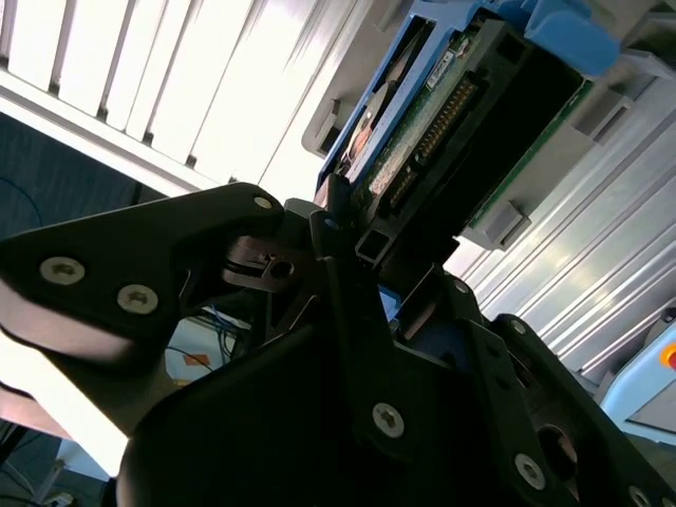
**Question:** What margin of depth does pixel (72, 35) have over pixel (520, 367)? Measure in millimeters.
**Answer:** approx. 202 mm

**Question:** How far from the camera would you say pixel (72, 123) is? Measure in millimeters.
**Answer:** approx. 353 mm

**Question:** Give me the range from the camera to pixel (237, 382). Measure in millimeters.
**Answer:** approx. 68 mm

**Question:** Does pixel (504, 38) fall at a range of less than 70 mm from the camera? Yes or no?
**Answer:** no

